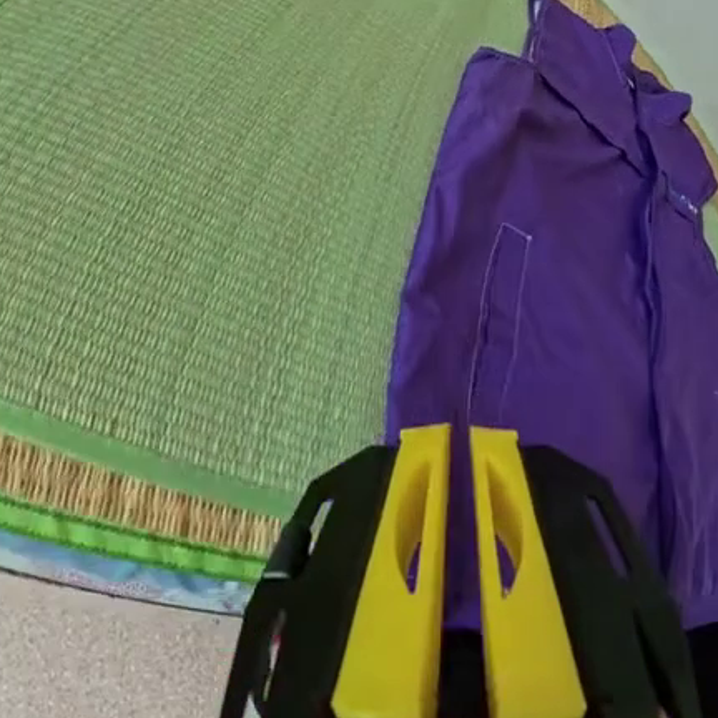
Prompt: Say the depth of point (426, 243). Use a full sentence.
Response: Point (426, 243) appears at a camera distance of 0.185 metres.

Prompt: How far is point (426, 243) located from point (527, 678)? Use a full sentence.
Response: Point (527, 678) lies at a distance from point (426, 243) of about 0.160 metres.

Prompt: I'm trying to tell which is farther from the camera, point (334, 644) or point (456, 44). Use a full sentence.
Response: Checking point (334, 644) against point (456, 44), the farther from the camera turns out to be point (456, 44).

Prompt: Give the 3D distance separating point (379, 697) and point (334, 644). Use a full sentence.
Response: From point (379, 697) to point (334, 644) it is 0.012 metres.

Prompt: how far away is point (379, 697) from the camera in this shot
Use a full sentence.
Response: By my estimate, point (379, 697) is 0.057 metres from the camera.

Prompt: In this photo, does point (537, 649) lie less than 0.1 metres from the point the shot was taken from?
Response: yes

Prompt: Depth of point (527, 678) from the viewer? Use a full sentence.
Response: The distance between the lens and point (527, 678) is 0.055 metres.

